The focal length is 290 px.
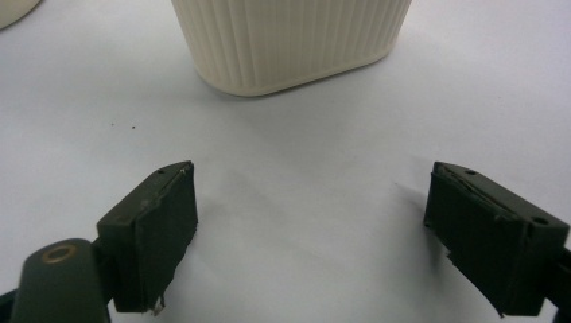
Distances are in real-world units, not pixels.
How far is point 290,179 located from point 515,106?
10.4 centimetres

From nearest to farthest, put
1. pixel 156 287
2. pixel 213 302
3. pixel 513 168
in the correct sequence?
pixel 156 287 < pixel 213 302 < pixel 513 168

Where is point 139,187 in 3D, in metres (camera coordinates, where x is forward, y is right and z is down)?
(0.072, -0.036, 0.007)

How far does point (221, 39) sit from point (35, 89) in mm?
95

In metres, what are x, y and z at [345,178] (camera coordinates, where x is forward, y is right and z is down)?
(0.112, 0.023, 0.007)

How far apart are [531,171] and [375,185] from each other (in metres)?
0.06

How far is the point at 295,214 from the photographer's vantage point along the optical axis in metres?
0.11

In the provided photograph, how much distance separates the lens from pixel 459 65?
138 mm

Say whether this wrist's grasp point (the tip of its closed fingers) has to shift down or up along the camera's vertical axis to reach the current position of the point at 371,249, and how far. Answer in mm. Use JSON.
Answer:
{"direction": "down", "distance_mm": 24}

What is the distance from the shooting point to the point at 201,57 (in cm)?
11.6

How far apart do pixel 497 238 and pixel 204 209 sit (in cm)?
8.7

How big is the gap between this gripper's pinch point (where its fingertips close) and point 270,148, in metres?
0.02

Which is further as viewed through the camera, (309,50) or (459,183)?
(309,50)

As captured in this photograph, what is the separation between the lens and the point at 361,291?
94mm

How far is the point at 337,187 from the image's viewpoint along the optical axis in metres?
0.11

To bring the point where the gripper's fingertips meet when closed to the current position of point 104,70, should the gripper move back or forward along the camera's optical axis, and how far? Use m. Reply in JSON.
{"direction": "forward", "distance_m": 0.024}

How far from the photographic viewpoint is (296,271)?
0.10 meters

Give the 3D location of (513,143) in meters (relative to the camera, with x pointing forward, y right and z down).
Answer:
(0.119, 0.094, -0.007)

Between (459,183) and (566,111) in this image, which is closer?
(459,183)

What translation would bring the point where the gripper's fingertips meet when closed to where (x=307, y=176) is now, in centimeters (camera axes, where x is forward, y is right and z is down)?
(0.0, 0.0, 0.0)

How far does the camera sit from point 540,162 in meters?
0.12

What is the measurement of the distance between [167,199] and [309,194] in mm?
54

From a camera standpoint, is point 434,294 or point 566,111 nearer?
point 434,294

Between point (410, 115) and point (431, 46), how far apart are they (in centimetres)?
4.5

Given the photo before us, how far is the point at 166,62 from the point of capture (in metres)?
0.14

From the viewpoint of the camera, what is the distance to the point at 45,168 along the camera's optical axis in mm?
114

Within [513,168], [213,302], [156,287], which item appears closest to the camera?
[156,287]
